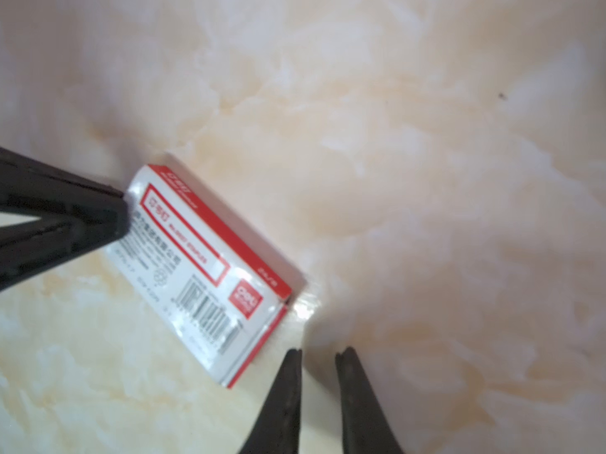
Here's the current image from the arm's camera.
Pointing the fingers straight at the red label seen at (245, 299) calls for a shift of 0.9 inches left and 0.7 inches up.
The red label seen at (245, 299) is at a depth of 3.7 inches.
